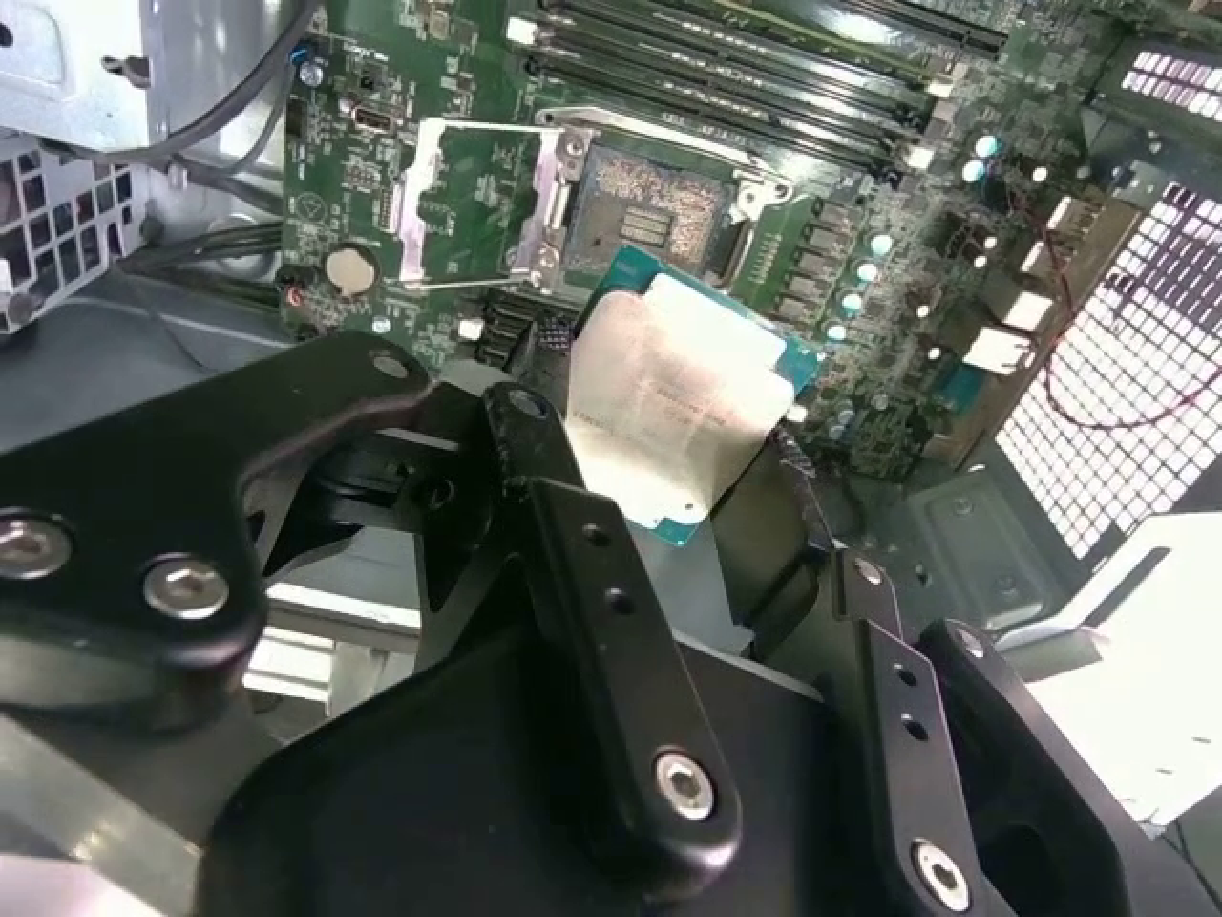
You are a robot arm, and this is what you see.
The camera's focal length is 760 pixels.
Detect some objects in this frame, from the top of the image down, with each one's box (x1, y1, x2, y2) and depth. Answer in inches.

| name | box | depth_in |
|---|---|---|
| green computer motherboard | [283, 0, 1146, 480] | 11.5 |
| black cable | [73, 0, 321, 164] | 9.4 |
| black RAM slot | [544, 0, 928, 118] | 10.7 |
| black RAM slot | [540, 13, 915, 143] | 10.8 |
| black RAM slot | [535, 46, 895, 180] | 10.7 |
| black cable | [187, 162, 283, 214] | 12.2 |
| black cable | [134, 266, 281, 313] | 13.5 |
| black cable | [769, 426, 836, 544] | 5.8 |

